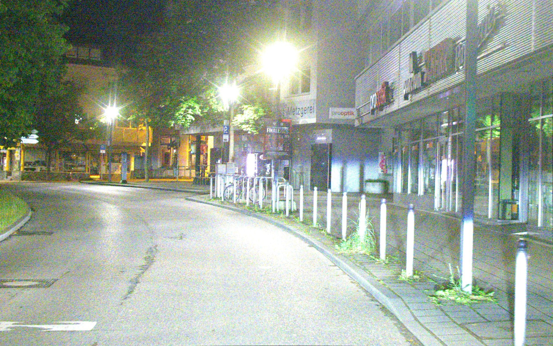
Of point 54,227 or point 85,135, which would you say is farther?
point 85,135

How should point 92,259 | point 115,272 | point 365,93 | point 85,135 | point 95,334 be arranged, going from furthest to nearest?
point 85,135
point 365,93
point 92,259
point 115,272
point 95,334

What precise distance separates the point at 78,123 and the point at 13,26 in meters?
53.8

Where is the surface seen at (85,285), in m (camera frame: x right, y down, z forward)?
(-2.39, 1.45, 12.50)

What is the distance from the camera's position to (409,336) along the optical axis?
28.9 ft

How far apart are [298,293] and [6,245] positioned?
8611 mm

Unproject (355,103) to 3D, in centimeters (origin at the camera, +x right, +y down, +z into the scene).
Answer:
(385, -314, 4718)

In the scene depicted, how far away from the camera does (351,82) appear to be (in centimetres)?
4713

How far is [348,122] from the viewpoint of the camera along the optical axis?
47.1m

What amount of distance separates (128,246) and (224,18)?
2795cm

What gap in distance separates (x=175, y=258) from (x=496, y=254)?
522cm

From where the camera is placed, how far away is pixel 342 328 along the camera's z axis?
9363mm

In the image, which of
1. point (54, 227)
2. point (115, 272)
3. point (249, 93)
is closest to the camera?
point (115, 272)

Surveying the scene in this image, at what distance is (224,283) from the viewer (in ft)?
41.3

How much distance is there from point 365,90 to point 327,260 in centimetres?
2362

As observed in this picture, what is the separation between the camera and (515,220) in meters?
23.2

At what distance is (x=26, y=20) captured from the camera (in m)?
22.3

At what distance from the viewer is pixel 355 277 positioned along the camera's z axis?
1332 cm

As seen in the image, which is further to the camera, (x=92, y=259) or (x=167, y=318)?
(x=92, y=259)

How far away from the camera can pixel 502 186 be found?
2330 centimetres

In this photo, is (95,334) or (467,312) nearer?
(95,334)

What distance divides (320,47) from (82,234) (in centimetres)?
2779

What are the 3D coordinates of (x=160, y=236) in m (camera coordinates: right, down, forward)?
(-2.40, 1.40, 20.79)
